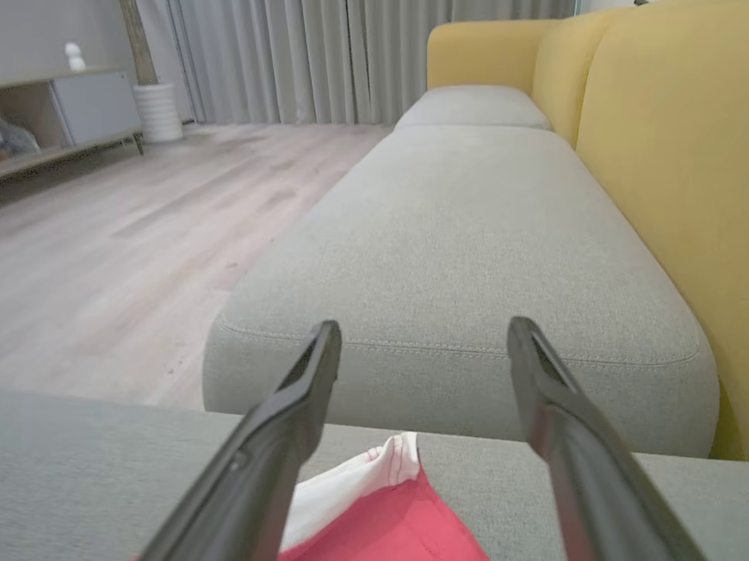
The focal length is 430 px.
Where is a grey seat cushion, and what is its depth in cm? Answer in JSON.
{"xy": [469, 232], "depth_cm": 57.7}
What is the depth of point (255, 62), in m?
3.177
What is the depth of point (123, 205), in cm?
180.2
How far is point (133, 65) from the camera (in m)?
2.714
